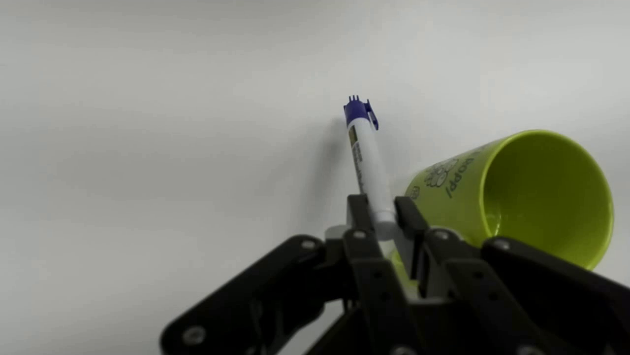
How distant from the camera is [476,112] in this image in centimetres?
30.5

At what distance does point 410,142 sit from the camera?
11.35 inches

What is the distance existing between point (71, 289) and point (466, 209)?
244 millimetres

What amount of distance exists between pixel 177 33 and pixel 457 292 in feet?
0.84

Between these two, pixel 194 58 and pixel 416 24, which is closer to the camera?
pixel 194 58

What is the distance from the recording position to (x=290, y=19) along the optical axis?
0.925 feet

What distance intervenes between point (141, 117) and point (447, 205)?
0.691 feet

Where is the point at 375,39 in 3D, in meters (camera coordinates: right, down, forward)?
(0.048, -0.114, 0.295)

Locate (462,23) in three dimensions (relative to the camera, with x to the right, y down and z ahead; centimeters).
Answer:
(12.7, -13.6, 31.5)

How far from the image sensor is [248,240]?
25.2cm

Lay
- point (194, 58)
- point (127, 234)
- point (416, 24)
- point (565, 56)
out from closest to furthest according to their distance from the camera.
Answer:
point (127, 234) < point (194, 58) < point (416, 24) < point (565, 56)

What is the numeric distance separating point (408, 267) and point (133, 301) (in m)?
0.18

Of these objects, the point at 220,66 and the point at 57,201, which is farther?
the point at 220,66

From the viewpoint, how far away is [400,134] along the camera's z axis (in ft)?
0.94

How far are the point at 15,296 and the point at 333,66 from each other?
0.26 metres

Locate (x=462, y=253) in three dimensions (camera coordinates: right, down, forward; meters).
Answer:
(0.047, 0.024, 0.117)

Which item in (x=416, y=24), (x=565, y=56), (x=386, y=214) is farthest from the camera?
(x=565, y=56)

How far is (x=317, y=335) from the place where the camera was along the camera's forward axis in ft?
0.82

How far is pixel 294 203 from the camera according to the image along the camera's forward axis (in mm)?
262

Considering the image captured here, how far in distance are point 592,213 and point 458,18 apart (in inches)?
7.48

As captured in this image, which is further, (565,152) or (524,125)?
(524,125)

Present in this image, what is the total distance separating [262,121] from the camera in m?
0.27

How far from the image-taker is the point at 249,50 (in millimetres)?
272
